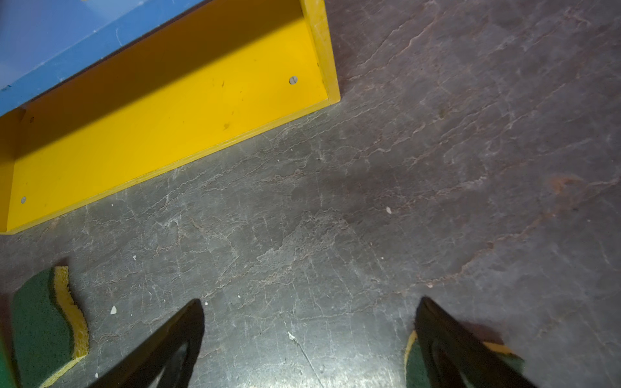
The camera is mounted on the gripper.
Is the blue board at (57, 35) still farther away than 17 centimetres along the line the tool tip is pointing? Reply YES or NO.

NO

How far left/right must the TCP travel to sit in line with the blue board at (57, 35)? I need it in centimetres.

left: 15 centimetres

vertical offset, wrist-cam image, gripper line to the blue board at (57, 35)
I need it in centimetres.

up: 11 centimetres

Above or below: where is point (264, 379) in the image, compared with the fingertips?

below

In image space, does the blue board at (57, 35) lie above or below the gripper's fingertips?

above

